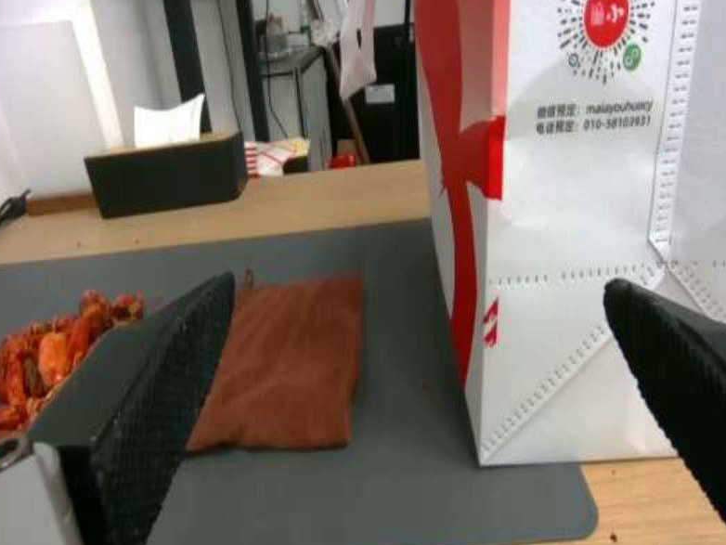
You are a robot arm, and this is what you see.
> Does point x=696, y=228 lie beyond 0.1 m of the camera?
Yep
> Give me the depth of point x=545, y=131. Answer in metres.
I'd estimate 0.216 m.
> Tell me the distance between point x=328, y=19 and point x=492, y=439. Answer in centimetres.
~268.5 cm
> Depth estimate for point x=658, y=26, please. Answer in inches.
I'd say 8.0 in.
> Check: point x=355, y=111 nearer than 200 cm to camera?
Nope
